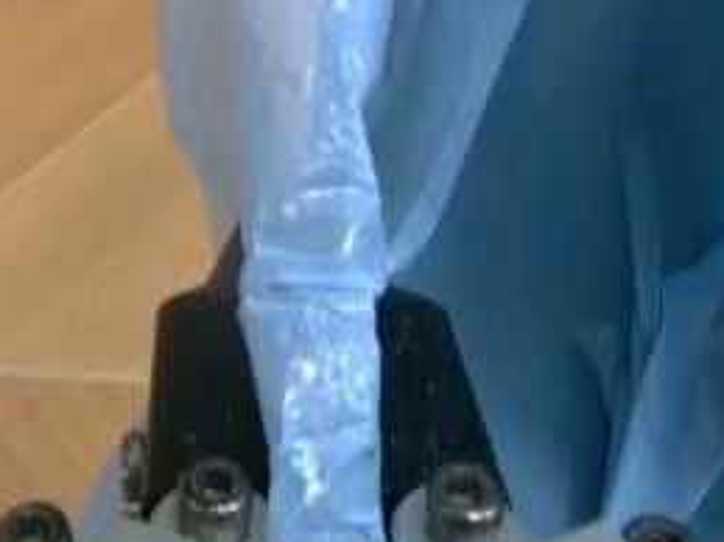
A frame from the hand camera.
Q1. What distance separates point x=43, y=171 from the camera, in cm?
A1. about 59.0 cm

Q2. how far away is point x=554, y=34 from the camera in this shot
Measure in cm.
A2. about 23.1 cm

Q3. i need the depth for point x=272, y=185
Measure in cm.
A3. about 10.1 cm

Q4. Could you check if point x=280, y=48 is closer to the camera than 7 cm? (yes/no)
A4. no

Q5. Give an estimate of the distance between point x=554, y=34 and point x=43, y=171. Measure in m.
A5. about 0.446 m

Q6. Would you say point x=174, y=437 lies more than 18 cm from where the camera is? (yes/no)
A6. no

